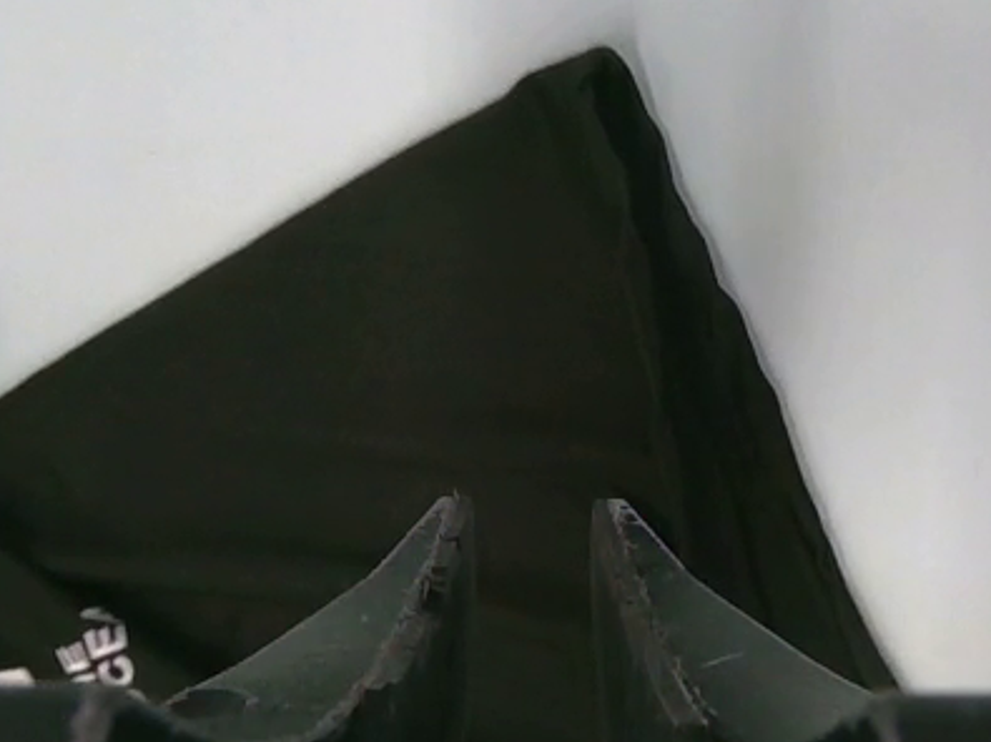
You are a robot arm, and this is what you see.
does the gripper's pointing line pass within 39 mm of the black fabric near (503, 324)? no
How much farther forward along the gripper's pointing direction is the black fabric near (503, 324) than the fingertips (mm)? Roughly 114 mm.
